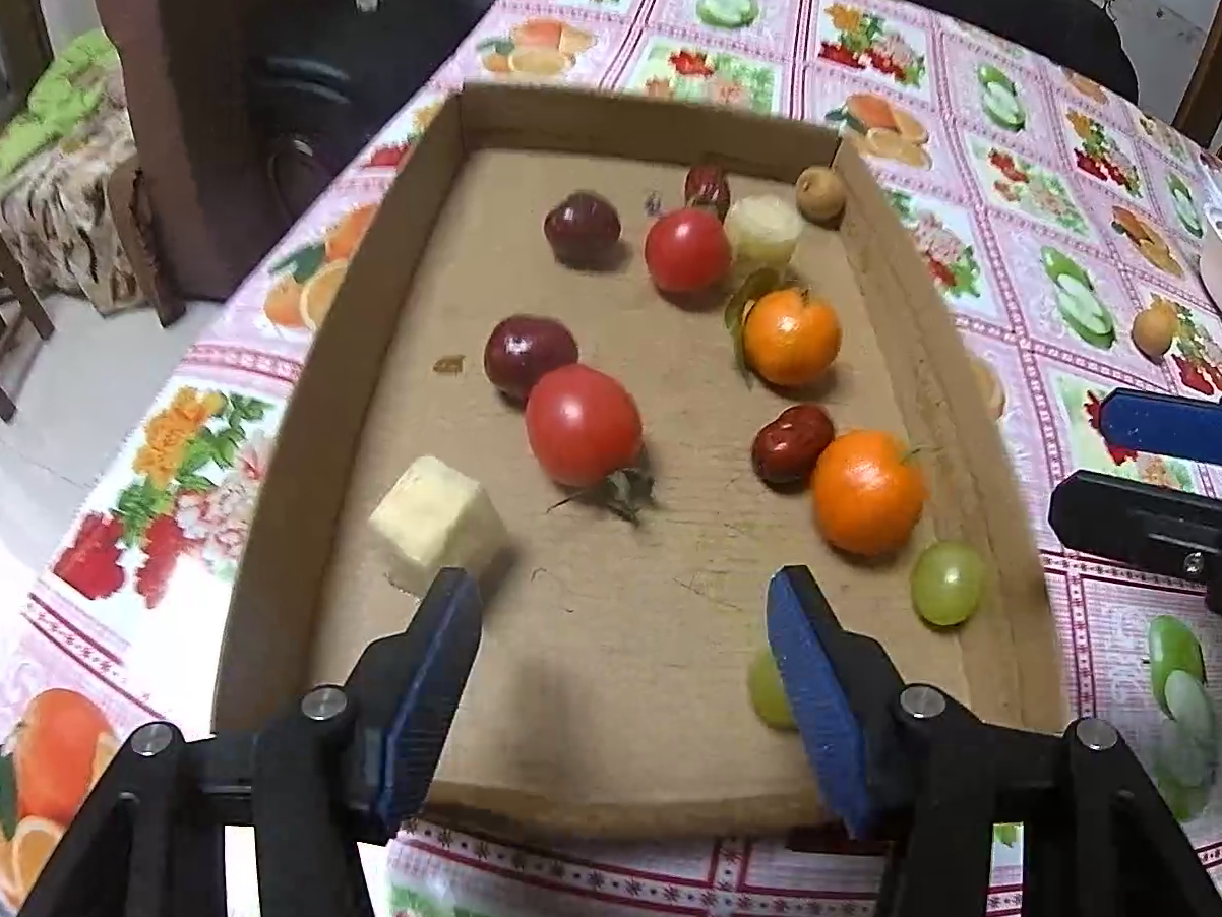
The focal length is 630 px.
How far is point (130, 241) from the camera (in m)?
1.064
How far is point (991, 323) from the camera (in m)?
0.265
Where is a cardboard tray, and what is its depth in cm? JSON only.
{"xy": [605, 713], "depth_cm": 14.6}
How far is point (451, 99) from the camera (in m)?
0.268
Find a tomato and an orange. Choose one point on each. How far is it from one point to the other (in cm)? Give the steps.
Tomato: pixel (583, 424), depth ≈ 16.6 cm
Orange: pixel (865, 479), depth ≈ 16.3 cm
Offset across the image ≈ 7.9 cm
Depth offset = 16.6 - 16.3 = 0.3 cm
Distance = √(offset across the image² + depth offset²) = √(7.9² + 0.3²) = 7.9 cm
